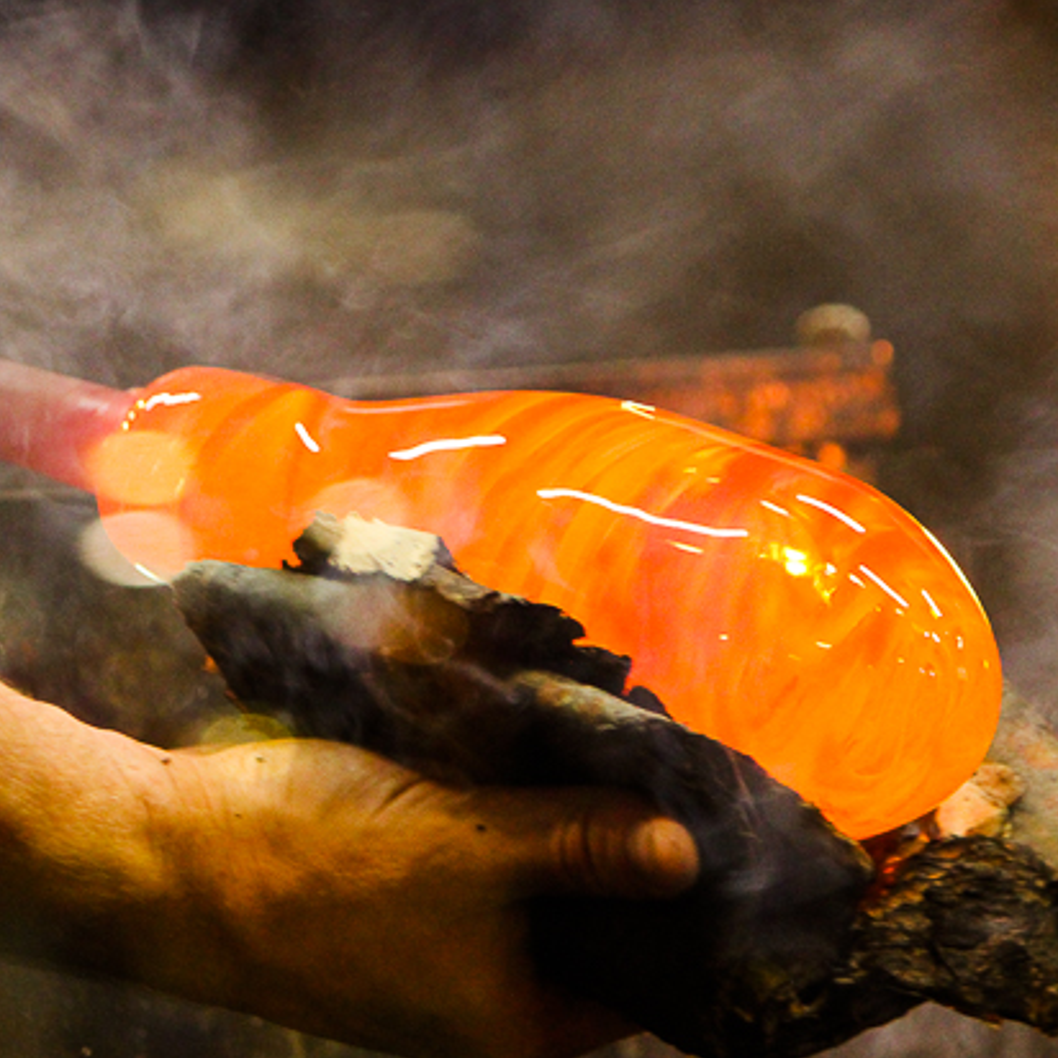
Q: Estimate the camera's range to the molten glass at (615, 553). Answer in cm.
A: Seen from the camera, the molten glass at (615, 553) lies at a depth of 34.1 centimeters.
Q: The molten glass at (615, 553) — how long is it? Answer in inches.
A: In real life, the molten glass at (615, 553) is about 9.4 inches long.
